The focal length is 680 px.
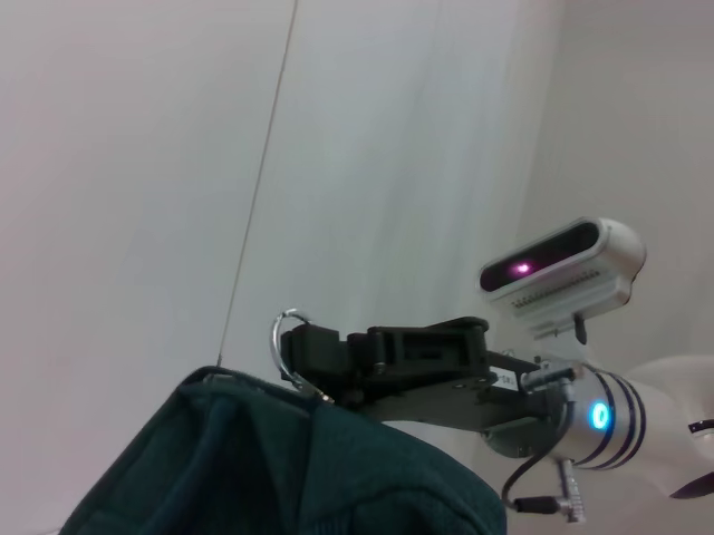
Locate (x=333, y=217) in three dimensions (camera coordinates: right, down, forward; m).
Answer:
(-0.020, -0.062, 0.791)

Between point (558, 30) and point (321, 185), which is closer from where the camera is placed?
point (321, 185)

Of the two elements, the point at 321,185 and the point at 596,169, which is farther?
the point at 596,169

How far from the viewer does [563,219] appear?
1499 mm

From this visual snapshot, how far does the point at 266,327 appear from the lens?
71.1 centimetres

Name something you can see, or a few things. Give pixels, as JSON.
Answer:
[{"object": "ring", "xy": [288, 338]}]

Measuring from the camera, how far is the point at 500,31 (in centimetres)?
119.9

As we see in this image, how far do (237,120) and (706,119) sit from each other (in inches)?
47.71

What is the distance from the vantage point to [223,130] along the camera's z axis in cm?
60.5

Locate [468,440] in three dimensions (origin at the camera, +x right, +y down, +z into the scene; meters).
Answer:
(0.244, 0.352, 1.407)

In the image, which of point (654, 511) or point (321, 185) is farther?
point (654, 511)

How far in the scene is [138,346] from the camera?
560 millimetres

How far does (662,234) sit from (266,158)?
1.071 m

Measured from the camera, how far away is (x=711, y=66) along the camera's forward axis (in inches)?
57.80

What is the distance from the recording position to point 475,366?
0.325 metres

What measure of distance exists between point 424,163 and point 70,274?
61.8 centimetres

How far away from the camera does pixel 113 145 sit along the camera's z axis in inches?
19.86

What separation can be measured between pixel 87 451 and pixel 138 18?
0.334 metres
